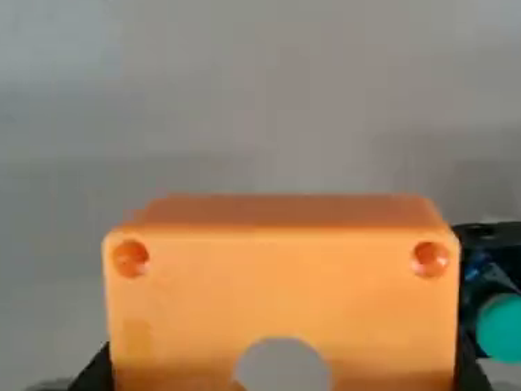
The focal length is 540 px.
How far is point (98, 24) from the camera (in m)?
0.319
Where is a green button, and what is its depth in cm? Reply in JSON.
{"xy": [516, 326], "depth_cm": 27.2}
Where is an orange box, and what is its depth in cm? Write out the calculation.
Location: (212, 274)
Endpoints: (110, 340), (455, 340)
Span in the image = 455 − 110 = 345 px
Real span ≈ 7.5 cm
Depth = focal length × real span / span in the image = 540 × 7.5 / 345 = 11.7 cm
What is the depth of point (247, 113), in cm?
33.1
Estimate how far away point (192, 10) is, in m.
0.317
